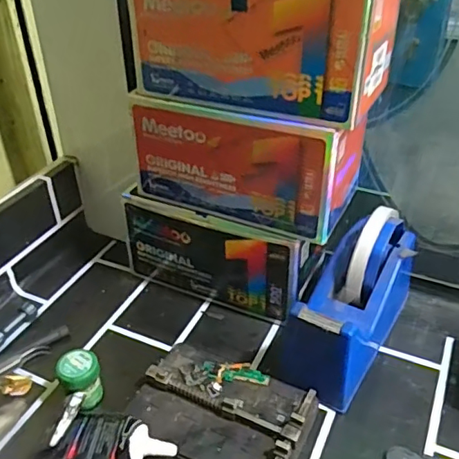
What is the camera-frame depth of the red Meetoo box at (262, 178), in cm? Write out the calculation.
Edge pixels: (136, 157), (357, 182)
True size across the line of sight ≈ 18.8 cm
Apparent size = sqrt((357 - 136)^2 + (182 - 157)^2) = 222 px
Focal length ≈ 530 px
Distance = focal length * true size / apparent size = 530 * 18.8 / 222 = 44.9 cm
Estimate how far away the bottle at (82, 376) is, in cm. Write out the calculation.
Edge pixels: (82, 348), (82, 410)
True size across the line of sight ≈ 4.9 cm
Apparent size = 410 - 348 = 62 px
Distance = focal length * true size / apparent size = 530 * 4.9 / 62 = 41.9 cm
